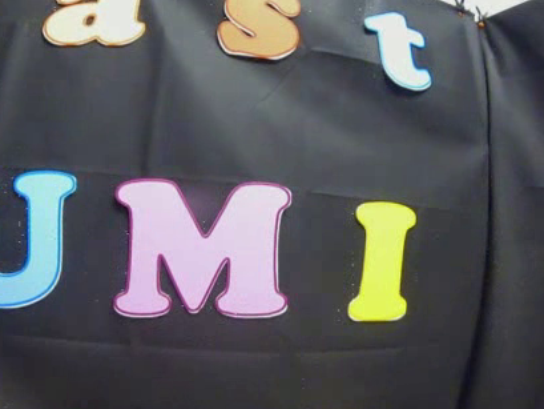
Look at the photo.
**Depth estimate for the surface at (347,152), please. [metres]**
1.02 m

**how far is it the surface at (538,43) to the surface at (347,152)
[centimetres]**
78 cm

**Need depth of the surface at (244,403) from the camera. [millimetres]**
844 mm

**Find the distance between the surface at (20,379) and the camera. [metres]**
0.71 m

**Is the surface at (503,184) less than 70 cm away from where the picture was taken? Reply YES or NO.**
NO

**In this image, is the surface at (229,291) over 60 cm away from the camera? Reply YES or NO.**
YES

